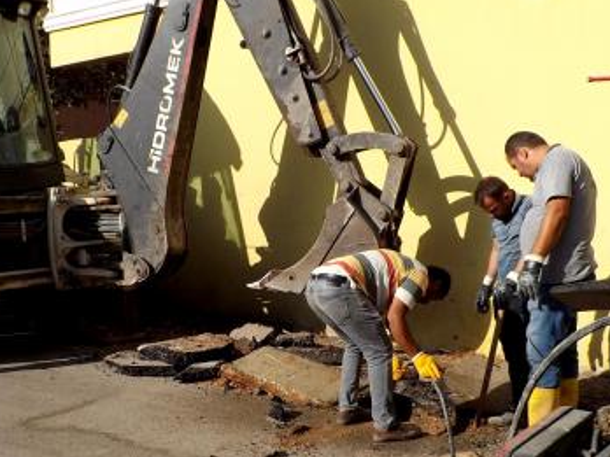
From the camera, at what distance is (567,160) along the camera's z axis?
5.40m

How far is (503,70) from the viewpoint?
712cm

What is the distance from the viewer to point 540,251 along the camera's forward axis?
209 inches

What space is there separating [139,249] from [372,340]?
2.79 m

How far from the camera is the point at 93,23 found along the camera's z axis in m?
10.5

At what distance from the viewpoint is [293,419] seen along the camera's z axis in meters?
6.24

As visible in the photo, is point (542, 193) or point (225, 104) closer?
point (542, 193)

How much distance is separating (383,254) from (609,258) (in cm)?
169

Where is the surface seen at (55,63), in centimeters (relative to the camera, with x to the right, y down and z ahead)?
(-266, -175, 1111)

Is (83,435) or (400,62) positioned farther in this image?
(400,62)

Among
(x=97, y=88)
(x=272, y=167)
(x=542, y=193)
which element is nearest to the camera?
(x=542, y=193)

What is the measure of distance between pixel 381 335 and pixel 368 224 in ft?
3.72

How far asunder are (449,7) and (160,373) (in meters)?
3.32

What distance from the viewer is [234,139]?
903 cm

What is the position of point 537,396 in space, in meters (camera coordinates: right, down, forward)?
(1.17, 0.85, 5.24)

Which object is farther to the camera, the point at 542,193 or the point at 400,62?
the point at 400,62

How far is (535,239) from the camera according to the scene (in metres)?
5.44

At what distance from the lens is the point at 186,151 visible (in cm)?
778

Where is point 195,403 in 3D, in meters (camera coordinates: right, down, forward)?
(-0.71, 1.13, 6.72)

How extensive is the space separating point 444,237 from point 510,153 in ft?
6.18

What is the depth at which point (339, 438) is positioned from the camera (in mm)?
5833

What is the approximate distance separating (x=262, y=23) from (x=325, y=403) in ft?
8.72

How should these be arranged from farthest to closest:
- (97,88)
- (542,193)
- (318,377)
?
(97,88) → (318,377) → (542,193)
